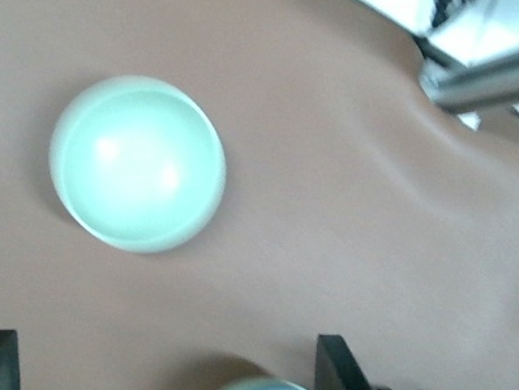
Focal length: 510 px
**Question:** The gripper should point straight at the bowl at column 136, row 150. How far must it move in each in-plane direction?
**Answer:** 47 mm to the left; 54 mm up

**Question:** Would the gripper still be short of the bowl at column 136, row 150 after advancing 200 mm in the direction it points?
**Answer:** yes

